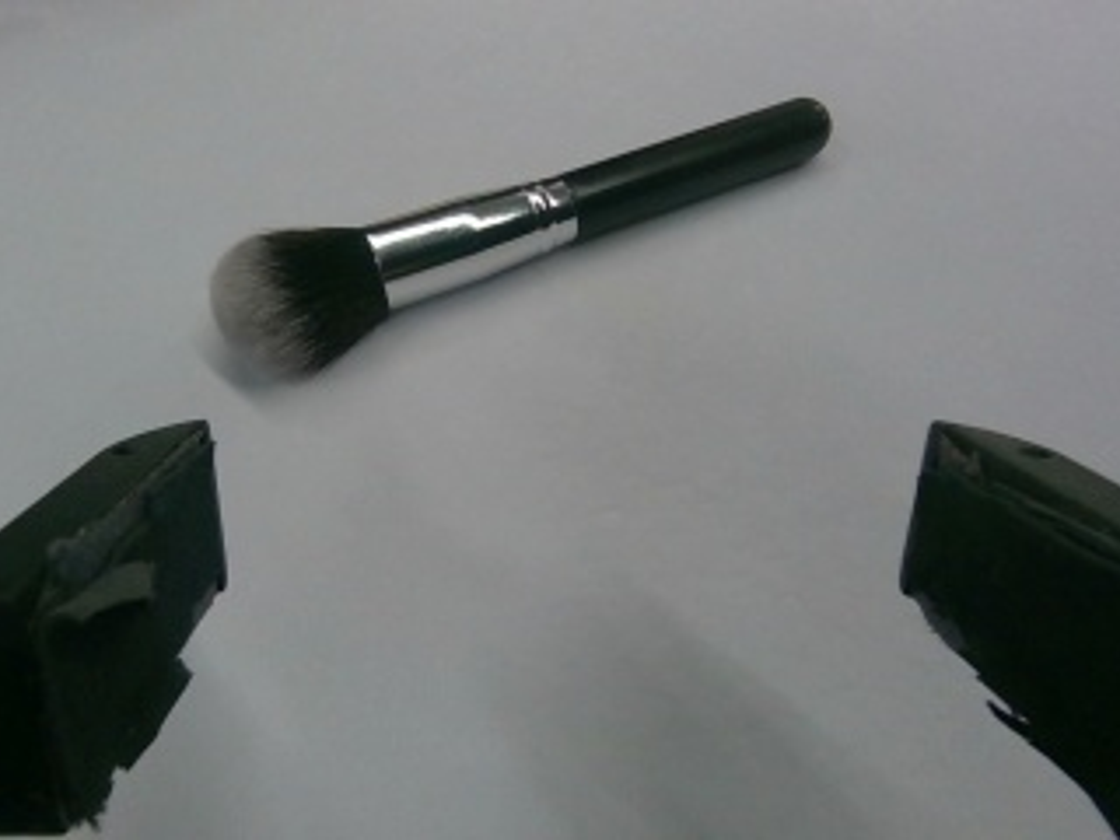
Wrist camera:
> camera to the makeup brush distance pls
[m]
0.170 m
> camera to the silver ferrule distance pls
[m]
0.181 m
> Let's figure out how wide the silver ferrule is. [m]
0.018 m
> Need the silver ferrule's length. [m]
0.050 m
